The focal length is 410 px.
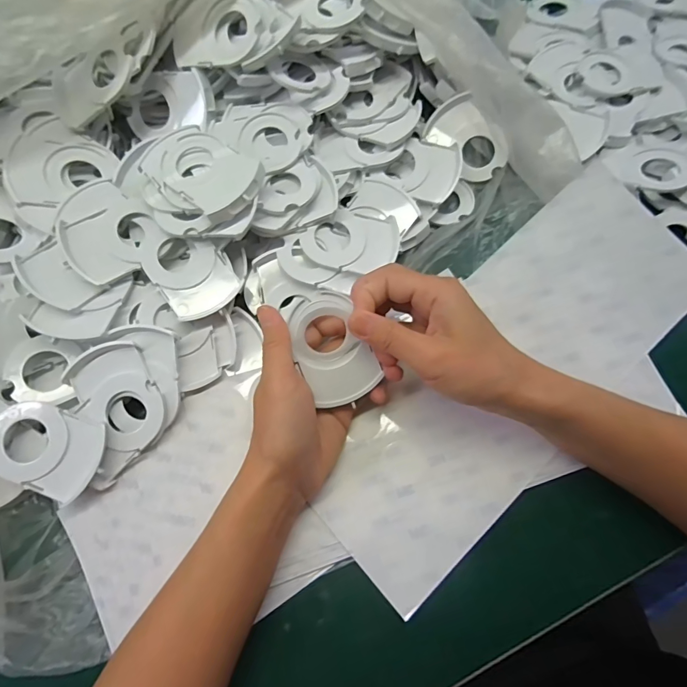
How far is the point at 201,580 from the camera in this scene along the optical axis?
0.23 m

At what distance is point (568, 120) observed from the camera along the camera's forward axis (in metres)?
0.39

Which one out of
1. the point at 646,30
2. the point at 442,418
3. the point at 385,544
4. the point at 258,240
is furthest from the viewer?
the point at 646,30

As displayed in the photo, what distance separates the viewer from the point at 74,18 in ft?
0.94

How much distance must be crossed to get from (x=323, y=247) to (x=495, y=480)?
22.0 cm

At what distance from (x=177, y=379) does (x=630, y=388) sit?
338 mm

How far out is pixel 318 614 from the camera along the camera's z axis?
0.894 feet

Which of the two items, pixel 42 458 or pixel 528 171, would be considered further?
pixel 528 171

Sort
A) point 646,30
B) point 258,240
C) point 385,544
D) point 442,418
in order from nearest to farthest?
point 385,544 < point 442,418 < point 258,240 < point 646,30

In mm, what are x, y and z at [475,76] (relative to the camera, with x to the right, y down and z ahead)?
(108, -219, 343)

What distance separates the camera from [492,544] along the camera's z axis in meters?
0.30

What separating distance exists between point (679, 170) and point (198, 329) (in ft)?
1.41

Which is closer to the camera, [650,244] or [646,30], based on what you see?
[650,244]

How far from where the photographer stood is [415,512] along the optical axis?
283 millimetres

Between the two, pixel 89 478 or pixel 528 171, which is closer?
pixel 89 478

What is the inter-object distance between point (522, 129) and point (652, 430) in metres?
0.25

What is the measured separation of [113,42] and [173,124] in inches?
2.58

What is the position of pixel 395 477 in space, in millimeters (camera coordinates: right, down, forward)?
(37, 95, 292)

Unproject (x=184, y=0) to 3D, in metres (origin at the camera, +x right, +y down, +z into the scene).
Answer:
(-0.128, -0.274, 0.329)

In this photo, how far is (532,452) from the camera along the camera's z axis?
29.5 centimetres

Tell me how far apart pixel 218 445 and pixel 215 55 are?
307mm

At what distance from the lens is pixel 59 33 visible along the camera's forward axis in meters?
0.28

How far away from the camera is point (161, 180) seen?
31.2 centimetres
